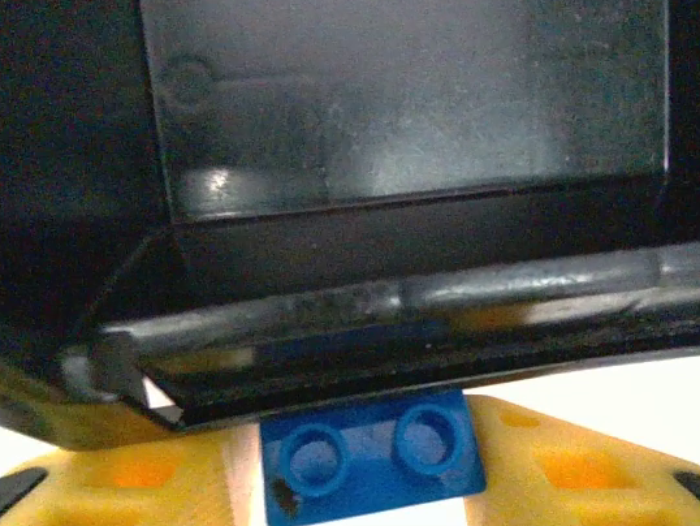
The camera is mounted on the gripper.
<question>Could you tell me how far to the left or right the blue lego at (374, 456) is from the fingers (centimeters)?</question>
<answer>Right: 0.2cm</answer>
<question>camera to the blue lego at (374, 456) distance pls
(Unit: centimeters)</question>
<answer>About 7.0cm</answer>
